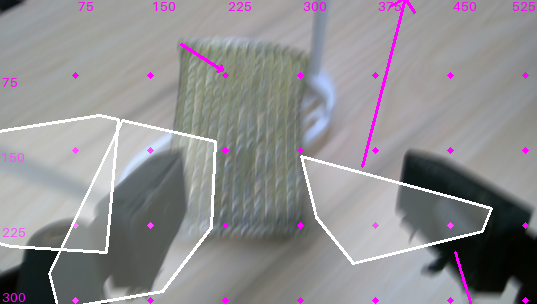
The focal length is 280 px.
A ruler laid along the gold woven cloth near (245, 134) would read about 12.1 cm.
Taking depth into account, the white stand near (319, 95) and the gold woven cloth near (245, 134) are 6.5 cm apart.
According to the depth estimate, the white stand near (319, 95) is 19.7 cm from the camera.
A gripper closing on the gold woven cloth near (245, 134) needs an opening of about 8.0 cm.
